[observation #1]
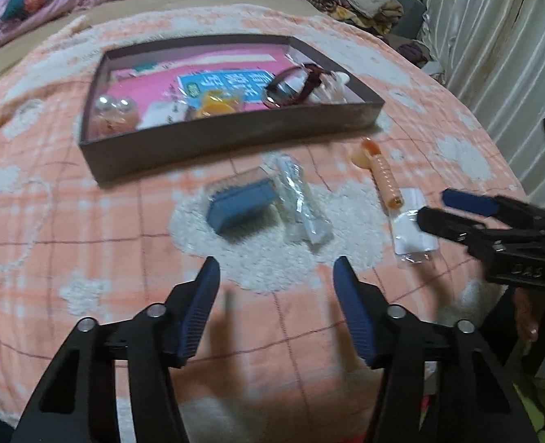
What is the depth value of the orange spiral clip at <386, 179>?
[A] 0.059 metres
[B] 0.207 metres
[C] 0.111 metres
[B] 0.207 metres
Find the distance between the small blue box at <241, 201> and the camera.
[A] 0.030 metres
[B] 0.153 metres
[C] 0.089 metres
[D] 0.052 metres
[B] 0.153 metres
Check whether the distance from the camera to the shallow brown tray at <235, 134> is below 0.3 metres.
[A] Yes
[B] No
[A] Yes
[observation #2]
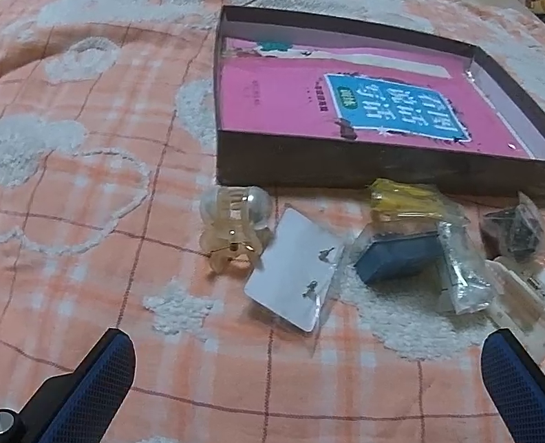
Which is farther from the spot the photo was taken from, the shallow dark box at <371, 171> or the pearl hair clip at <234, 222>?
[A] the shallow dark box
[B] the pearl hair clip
[A] the shallow dark box
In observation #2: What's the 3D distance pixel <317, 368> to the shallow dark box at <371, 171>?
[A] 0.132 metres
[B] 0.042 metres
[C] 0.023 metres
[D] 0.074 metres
[A] 0.132 metres
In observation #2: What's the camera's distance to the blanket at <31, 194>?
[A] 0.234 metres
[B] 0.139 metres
[A] 0.234 metres
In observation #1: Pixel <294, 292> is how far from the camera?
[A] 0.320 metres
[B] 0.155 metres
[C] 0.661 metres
[B] 0.155 metres
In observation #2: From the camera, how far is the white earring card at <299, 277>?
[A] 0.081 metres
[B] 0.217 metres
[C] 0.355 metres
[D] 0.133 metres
[B] 0.217 metres
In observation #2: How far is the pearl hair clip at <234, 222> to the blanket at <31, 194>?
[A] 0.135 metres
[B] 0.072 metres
[A] 0.135 metres
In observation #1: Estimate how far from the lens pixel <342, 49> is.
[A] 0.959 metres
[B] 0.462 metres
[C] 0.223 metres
[B] 0.462 metres
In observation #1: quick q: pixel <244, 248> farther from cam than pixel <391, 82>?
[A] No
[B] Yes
[A] No
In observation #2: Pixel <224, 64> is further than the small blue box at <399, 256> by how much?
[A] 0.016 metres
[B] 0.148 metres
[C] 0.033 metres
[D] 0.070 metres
[B] 0.148 metres
